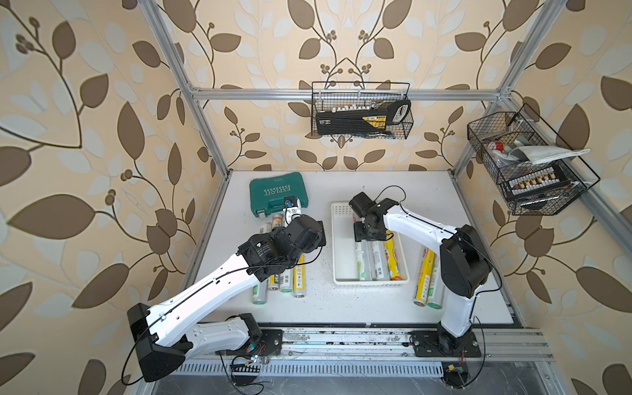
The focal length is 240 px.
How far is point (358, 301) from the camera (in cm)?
84.3
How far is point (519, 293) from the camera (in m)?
0.868
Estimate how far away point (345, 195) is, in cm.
112.9
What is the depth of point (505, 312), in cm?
83.1
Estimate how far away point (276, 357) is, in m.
0.732
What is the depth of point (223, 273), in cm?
44.4
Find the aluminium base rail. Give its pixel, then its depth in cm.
(305, 352), 74.1 cm
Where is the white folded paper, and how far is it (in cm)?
(535, 154), 65.1 cm
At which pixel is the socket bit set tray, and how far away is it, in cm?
(541, 179), 67.7 cm
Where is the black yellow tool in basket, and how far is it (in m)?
(376, 119), 0.829 m
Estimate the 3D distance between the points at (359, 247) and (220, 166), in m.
0.795
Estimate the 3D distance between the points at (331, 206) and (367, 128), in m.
0.340
